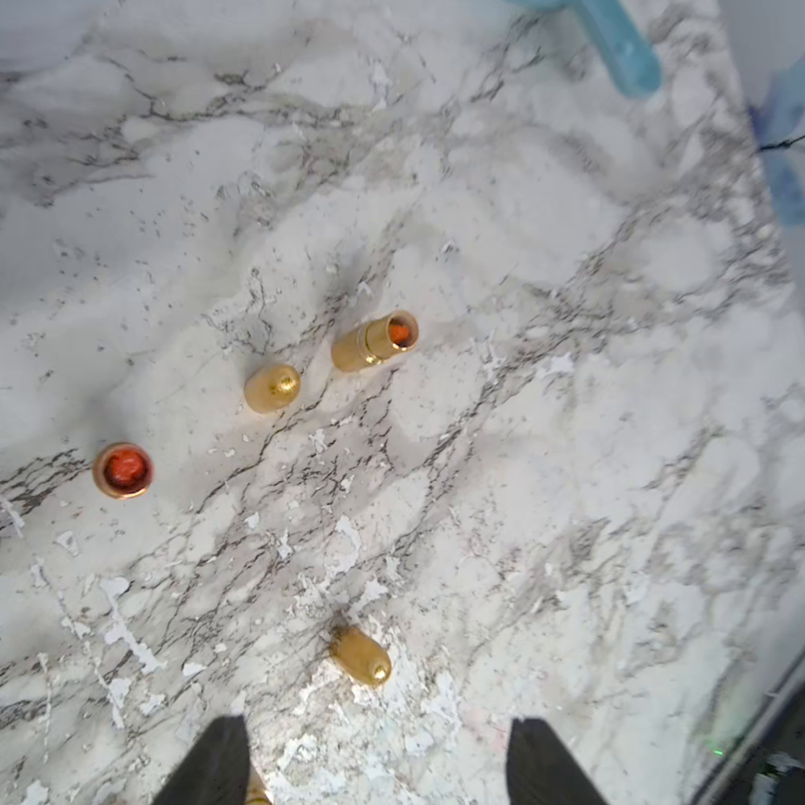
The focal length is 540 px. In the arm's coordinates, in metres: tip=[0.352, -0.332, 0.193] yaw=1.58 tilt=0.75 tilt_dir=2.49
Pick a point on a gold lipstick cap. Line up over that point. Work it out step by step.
Gold lipstick cap: at (386, 337)
Spot straight below the gripper: (186, 591)
Offset right in the picture ≈ 0.065 m
Offset up in the picture ≈ 0.101 m
Picture right, in the arm's axes = (cos(yaw), sin(yaw)) = (cos(1.58), sin(1.58)) = (-0.009, 1.000)
Picture up, in the arm's axes = (-sin(yaw), cos(yaw)) = (-1.000, -0.009)
Move = offset right * picture right + offset up * picture up = 0.065 * (-0.009, 1.000) + 0.101 * (-1.000, -0.009) = (-0.102, 0.064) m
Target = tip + move = (0.352, -0.332) + (-0.102, 0.064) = (0.250, -0.268) m
Length of the move = sqrt((-0.102)^2 + 0.064^2) = 0.120 m
Lined up to begin with (within 0.02 m)? 0.120 >= 0.02, so no
